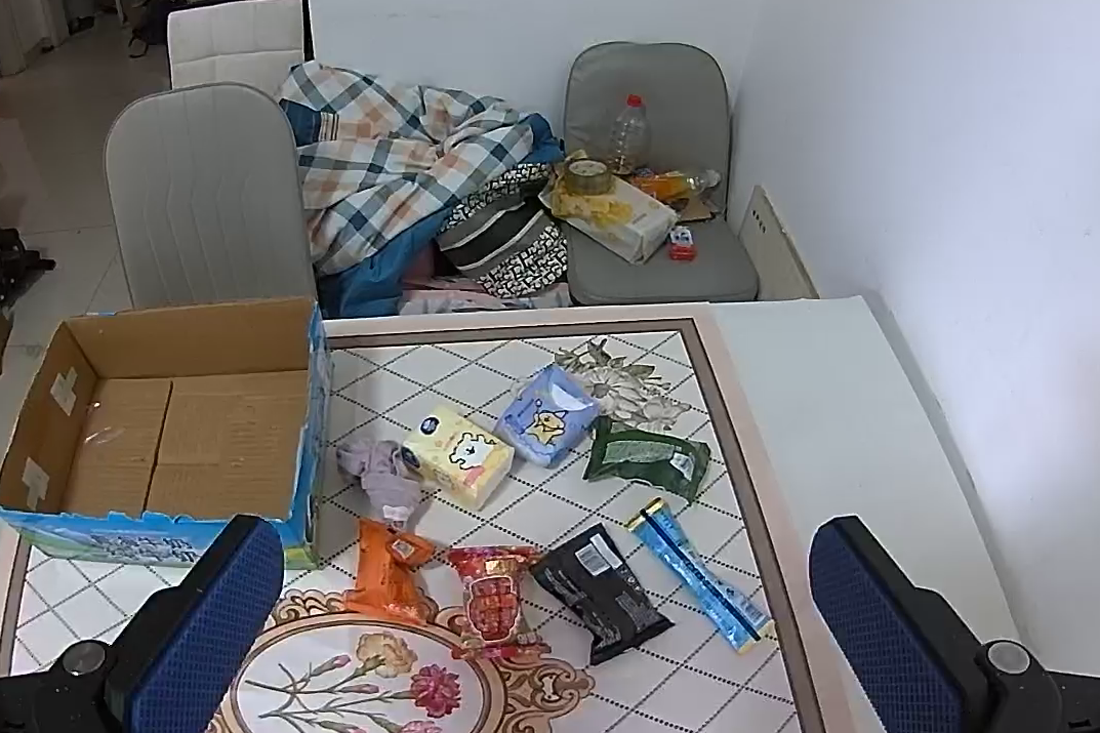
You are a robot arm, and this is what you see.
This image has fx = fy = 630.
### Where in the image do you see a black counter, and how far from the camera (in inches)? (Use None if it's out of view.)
None

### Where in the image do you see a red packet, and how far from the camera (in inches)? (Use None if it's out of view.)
(491, 593), 22.1 inches

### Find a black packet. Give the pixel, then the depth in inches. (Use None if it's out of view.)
(602, 593), 22.2 inches

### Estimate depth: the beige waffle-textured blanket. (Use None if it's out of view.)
None

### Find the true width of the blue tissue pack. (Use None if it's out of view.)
4.1 inches

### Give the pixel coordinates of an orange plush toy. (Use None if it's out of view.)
None

